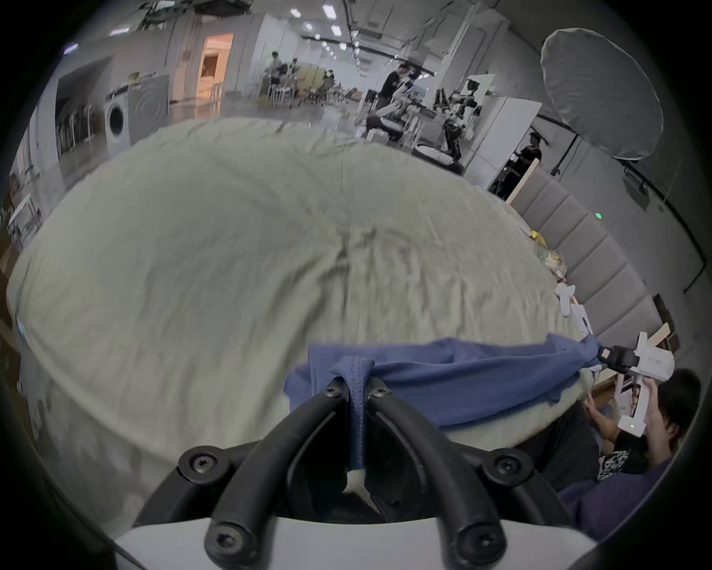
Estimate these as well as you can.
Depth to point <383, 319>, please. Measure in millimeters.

246 mm.

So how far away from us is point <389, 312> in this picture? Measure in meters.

0.254 m.

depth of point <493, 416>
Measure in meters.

0.198 m.

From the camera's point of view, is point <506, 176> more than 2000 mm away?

Yes.

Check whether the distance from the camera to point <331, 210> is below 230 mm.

No.

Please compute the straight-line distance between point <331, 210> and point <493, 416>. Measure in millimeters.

399 mm.

